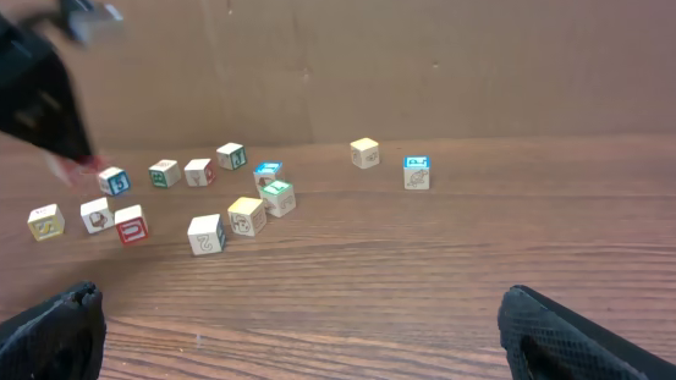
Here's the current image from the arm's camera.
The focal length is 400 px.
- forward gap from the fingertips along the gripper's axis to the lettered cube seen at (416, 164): 0.359 m
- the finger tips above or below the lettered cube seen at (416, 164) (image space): below
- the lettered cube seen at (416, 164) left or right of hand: right
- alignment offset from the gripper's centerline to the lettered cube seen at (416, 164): 0.124 m to the right, then 0.133 m down
